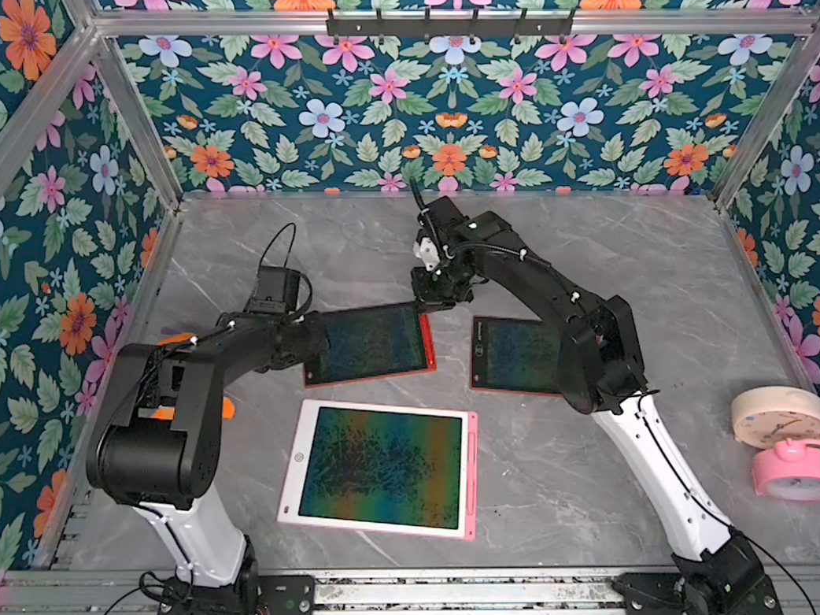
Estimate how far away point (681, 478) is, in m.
0.674
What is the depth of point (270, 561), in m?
0.796
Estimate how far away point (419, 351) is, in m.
0.992
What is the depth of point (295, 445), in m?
0.890
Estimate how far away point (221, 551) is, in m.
0.623
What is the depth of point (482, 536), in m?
0.814
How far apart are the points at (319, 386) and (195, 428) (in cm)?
47.7
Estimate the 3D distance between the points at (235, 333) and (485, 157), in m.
0.705
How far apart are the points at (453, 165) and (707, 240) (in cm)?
53.7
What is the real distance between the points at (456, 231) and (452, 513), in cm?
40.3
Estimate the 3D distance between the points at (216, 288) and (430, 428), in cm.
48.3
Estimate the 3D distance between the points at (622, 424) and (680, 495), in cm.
10.3
